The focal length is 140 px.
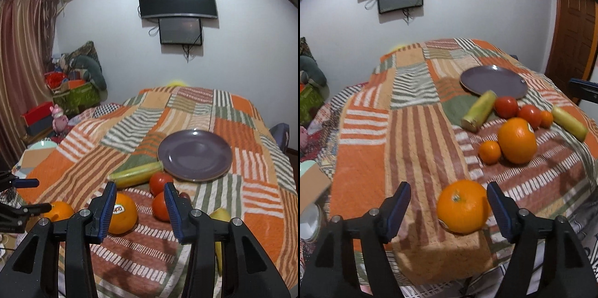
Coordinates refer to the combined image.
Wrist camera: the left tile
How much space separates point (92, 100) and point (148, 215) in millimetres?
1645

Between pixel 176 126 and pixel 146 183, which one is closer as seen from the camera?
pixel 146 183

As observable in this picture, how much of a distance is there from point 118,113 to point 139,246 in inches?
20.59

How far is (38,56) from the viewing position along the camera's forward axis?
1.097m

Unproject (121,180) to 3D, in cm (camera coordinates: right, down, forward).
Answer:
(-5.4, 6.2, 27.2)

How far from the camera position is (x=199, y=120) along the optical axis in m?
0.491

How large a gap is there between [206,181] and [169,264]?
0.185 metres

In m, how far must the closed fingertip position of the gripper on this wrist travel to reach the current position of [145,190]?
0.152

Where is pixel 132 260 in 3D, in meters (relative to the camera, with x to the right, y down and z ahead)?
(-0.020, 0.153, 0.150)

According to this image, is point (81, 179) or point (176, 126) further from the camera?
point (176, 126)

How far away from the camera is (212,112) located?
525mm

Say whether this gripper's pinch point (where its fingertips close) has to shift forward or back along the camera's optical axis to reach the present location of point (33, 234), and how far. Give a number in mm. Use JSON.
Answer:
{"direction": "back", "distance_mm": 81}

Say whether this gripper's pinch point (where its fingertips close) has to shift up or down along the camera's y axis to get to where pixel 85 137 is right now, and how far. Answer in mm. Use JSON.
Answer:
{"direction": "up", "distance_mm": 77}

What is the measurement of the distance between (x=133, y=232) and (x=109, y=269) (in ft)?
0.245

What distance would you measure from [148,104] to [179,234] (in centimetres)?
61.5

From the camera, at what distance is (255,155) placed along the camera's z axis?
0.326 meters

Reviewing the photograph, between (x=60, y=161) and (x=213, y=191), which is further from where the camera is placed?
(x=60, y=161)

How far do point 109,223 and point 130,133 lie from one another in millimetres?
413

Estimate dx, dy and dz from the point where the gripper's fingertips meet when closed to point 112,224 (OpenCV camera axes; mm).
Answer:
(-44, 70, 51)

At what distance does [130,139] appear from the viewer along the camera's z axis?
0.445 meters

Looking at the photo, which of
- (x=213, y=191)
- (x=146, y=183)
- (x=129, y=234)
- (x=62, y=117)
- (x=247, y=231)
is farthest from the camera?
(x=62, y=117)

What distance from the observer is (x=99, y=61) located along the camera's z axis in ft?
4.635

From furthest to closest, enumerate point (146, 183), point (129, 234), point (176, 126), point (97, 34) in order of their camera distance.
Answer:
point (97, 34), point (176, 126), point (146, 183), point (129, 234)

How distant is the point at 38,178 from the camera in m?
0.290

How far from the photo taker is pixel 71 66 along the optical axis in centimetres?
130.7

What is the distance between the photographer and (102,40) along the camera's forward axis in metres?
1.228

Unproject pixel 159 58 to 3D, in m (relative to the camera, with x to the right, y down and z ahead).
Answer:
(0.121, -0.914, 1.229)
